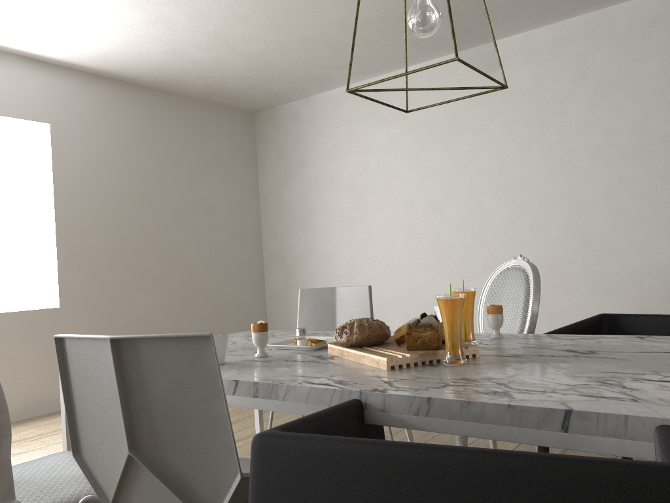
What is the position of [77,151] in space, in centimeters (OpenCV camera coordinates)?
(-183, -71, 413)

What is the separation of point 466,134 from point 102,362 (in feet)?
12.2

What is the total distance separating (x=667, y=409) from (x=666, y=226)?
3.08m

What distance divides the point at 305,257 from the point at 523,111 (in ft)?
7.36

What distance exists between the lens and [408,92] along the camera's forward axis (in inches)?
180

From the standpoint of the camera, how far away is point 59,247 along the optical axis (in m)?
3.98

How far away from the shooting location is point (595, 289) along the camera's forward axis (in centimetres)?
377

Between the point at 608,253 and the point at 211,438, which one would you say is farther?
the point at 608,253

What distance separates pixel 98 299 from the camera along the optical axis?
13.7 ft

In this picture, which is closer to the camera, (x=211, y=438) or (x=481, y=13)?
(x=211, y=438)

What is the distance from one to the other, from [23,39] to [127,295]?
1855 millimetres

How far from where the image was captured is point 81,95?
419 cm

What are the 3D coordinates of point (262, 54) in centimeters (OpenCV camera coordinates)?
(-52, -140, 411)

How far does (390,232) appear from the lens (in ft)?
15.4

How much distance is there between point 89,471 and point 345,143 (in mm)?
4136

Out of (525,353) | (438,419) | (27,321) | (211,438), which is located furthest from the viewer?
(27,321)

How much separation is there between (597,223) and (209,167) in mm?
3154

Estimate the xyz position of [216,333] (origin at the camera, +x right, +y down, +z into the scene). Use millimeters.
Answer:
(-1030, 706, 5031)

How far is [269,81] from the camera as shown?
4708 mm

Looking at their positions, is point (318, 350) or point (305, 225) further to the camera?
point (305, 225)

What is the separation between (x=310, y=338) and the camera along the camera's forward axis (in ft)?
6.27

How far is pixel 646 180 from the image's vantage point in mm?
3591

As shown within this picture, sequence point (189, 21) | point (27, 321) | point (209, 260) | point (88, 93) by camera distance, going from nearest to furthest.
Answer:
point (189, 21) → point (27, 321) → point (88, 93) → point (209, 260)
